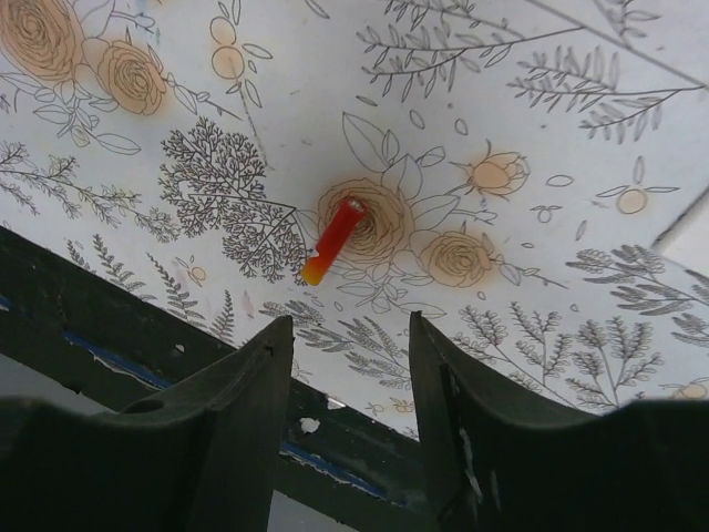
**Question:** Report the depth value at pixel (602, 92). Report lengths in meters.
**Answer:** Roughly 0.135 meters.

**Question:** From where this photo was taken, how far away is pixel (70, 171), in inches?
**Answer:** 7.9 inches from the camera.

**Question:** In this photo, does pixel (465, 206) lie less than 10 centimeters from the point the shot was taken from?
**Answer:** Nope.

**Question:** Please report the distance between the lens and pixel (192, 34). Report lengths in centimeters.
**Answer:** 15.4 centimeters.

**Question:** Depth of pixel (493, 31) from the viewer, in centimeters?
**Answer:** Looks like 13.2 centimeters.

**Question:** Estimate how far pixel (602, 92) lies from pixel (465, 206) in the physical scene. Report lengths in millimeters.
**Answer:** 56 millimeters

